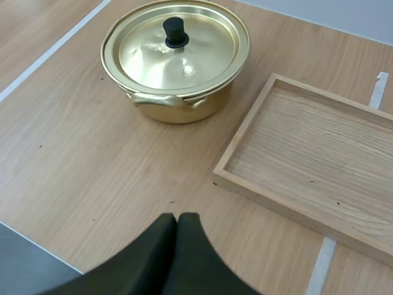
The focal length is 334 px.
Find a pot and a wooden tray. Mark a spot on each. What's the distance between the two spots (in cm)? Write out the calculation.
Pot: at (173, 92), depth: about 33.8 cm
Wooden tray: at (359, 177), depth: about 35.3 cm
Offset in the image plane: about 21.4 cm
Depth offset = 35.3 - 33.8 = 1.5 cm
Straight-line distance = sqrt(offset in the image plane^2 + depth offset^2) = sqrt(21.4^2 + 1.5^2) = 21.5 cm
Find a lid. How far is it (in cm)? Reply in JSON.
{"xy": [196, 54], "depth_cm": 36.8}
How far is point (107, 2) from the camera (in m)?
0.552
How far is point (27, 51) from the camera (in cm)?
49.2
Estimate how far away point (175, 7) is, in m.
0.421
